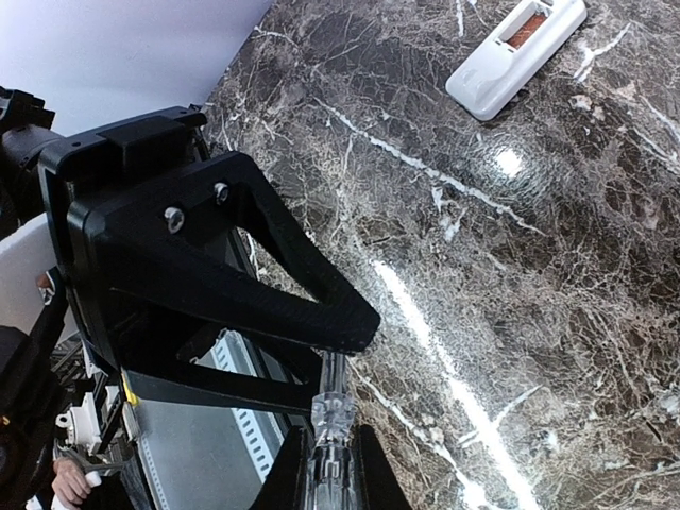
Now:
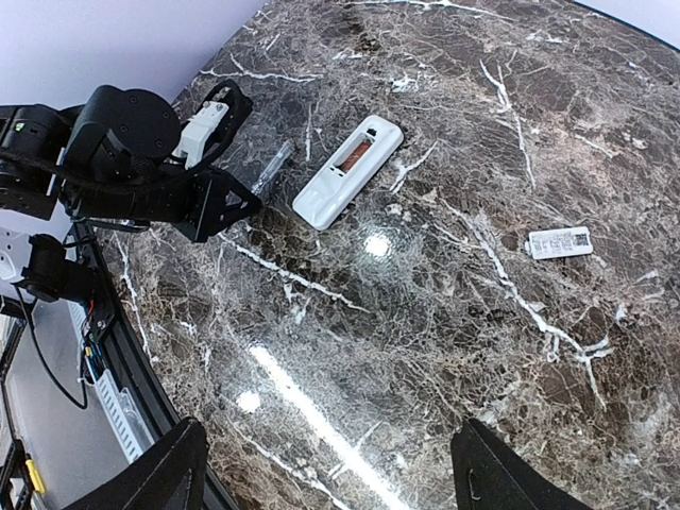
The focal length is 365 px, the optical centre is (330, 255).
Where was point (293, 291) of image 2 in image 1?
[444, 197]
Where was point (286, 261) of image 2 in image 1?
[436, 158]
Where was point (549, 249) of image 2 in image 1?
out of view
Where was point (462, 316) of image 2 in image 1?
[665, 259]
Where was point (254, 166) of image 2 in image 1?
[391, 43]
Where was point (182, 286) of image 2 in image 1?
[299, 185]
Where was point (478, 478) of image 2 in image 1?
on the gripper
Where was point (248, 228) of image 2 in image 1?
[385, 116]
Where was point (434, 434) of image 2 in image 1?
[602, 413]
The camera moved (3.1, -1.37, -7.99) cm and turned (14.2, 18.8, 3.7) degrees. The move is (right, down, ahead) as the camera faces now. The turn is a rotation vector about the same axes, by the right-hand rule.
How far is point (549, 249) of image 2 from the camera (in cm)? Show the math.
In image 1: out of view, so can't triangulate
Depth ≈ 26.1 cm
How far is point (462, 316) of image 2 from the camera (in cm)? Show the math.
In image 1: (665, 259)
Lens distortion: too large to triangulate
Depth ≈ 28.3 cm
